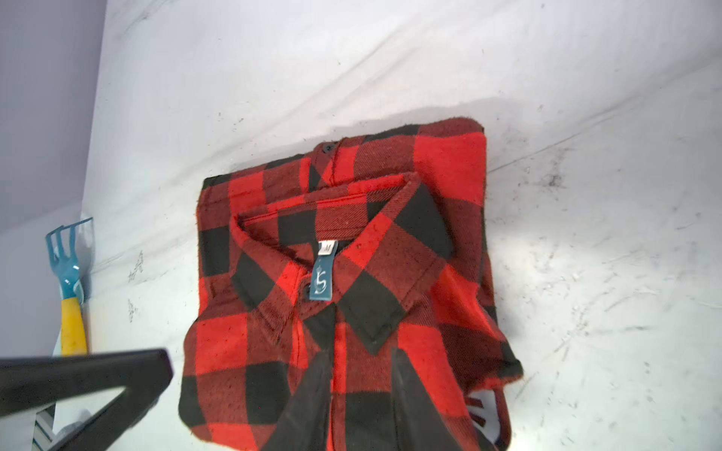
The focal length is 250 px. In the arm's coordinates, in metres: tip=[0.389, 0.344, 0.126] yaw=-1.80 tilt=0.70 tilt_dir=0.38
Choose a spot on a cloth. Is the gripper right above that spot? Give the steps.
Cloth: at (382, 368)
Spot straight below the gripper: (395, 323)
Offset right in the picture ≈ -0.008 m
Offset up in the picture ≈ -0.023 m
Picture right, in the arm's axes = (cos(yaw), sin(yaw)) = (cos(-1.80), sin(-1.80)) = (-0.227, -0.974)
Picture up, in the arm's axes = (-sin(yaw), cos(yaw)) = (0.974, -0.227)
Move = offset right × picture right + offset up × picture up = -0.008 × (-0.227, -0.974) + (-0.023) × (0.974, -0.227) = (-0.021, 0.013) m
Goal = tip + move = (0.389, 0.344) + (-0.021, 0.013) = (0.368, 0.357) m
Length of the move = √((-0.021)² + 0.013²) = 0.025 m
Lined up (within 0.02 m)? 0.025 ≥ 0.02, so no
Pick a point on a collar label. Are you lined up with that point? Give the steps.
Collar label: at (319, 293)
Spot straight below the gripper: (395, 323)
Offset right in the picture ≈ -0.048 m
Offset up in the picture ≈ 0.012 m
Picture right, in the arm's axes = (cos(yaw), sin(yaw)) = (cos(-1.80), sin(-1.80)) = (-0.227, -0.974)
Picture up, in the arm's axes = (-sin(yaw), cos(yaw)) = (0.974, -0.227)
Move = offset right × picture right + offset up × picture up = -0.048 × (-0.227, -0.974) + 0.012 × (0.974, -0.227) = (0.023, 0.044) m
Goal = tip + move = (0.389, 0.344) + (0.023, 0.044) = (0.412, 0.388) m
Length of the move = √(0.023² + 0.044²) = 0.050 m
Lined up (within 0.02 m)? 0.050 ≥ 0.02, so no
